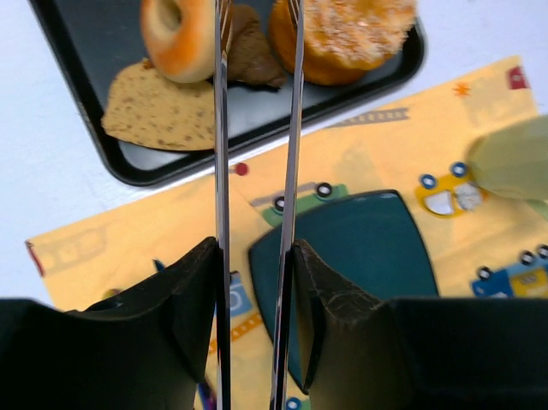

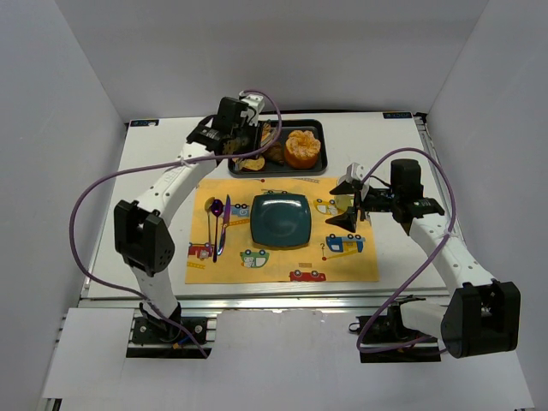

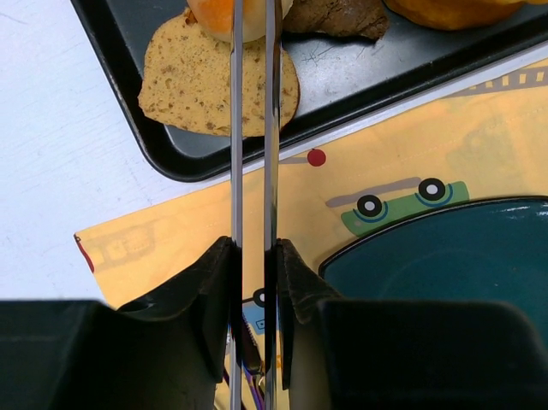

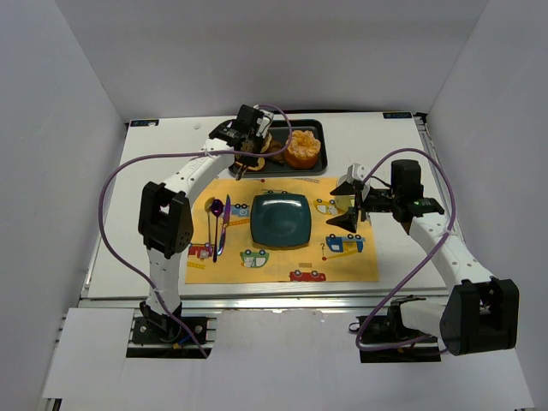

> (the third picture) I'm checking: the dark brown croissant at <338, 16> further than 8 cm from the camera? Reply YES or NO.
YES
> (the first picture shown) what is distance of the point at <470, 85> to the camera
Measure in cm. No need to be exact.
37 cm
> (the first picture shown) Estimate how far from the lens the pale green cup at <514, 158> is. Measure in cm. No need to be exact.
31 cm
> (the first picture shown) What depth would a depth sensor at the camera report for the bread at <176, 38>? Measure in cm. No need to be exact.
27 cm
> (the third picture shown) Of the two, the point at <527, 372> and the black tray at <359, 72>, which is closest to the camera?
The point at <527, 372>
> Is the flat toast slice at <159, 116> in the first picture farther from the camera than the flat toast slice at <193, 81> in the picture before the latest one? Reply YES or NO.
YES
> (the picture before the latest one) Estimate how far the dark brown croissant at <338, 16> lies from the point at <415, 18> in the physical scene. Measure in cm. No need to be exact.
6 cm
